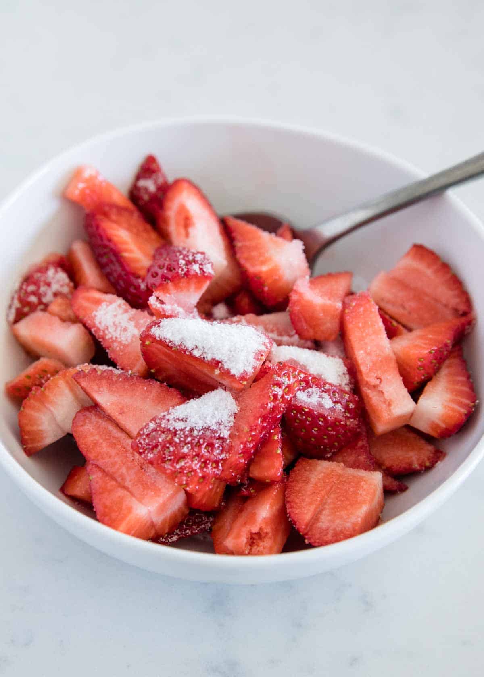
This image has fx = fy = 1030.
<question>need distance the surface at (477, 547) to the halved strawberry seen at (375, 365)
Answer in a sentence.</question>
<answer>I get 6.4 cm.</answer>
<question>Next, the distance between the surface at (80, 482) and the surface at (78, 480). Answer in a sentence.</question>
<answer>My estimate is 0.1 cm.</answer>
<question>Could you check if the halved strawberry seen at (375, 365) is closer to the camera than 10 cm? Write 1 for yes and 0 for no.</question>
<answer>0</answer>
